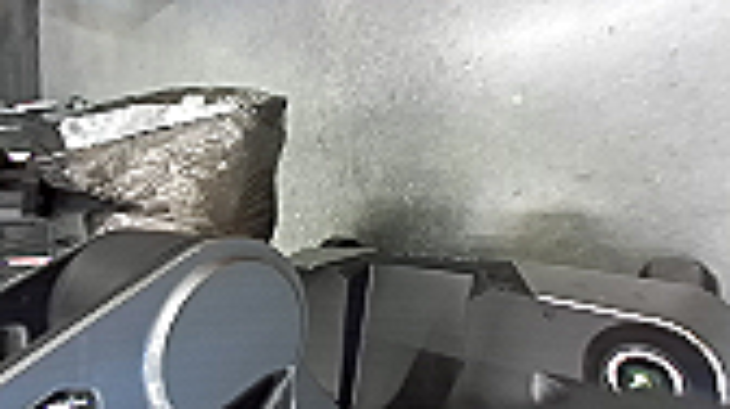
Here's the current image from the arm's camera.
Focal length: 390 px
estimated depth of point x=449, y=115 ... 757 millimeters
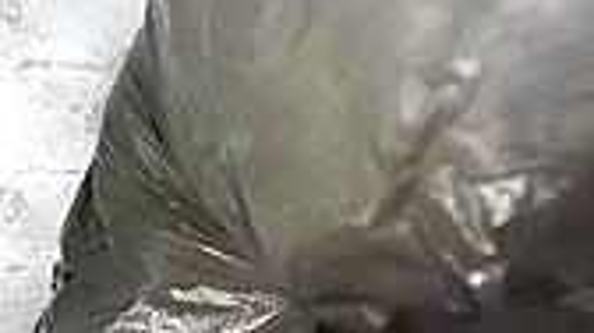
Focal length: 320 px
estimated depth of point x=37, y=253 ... 253 millimeters
